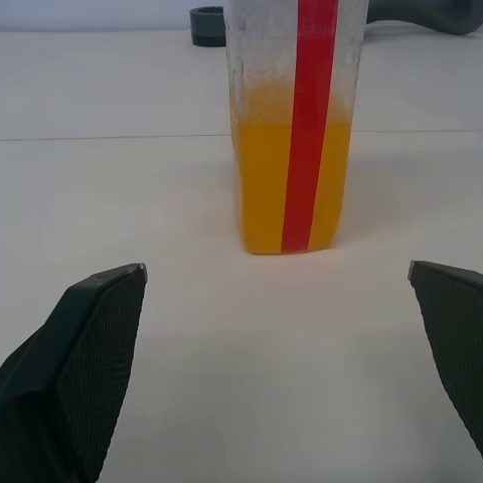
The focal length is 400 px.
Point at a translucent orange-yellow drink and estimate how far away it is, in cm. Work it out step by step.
Location: (268, 171)
Edges: (231, 127), (351, 127)
Apparent size = 351 - 231 = 120 px
Real size ≈ 4.5 cm
Distance from the camera = focal length * real size / apparent size = 400 * 4.5 / 120 = 15.0 cm
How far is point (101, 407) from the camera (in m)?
0.070
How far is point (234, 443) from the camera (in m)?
0.107
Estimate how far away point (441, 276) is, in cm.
8.8
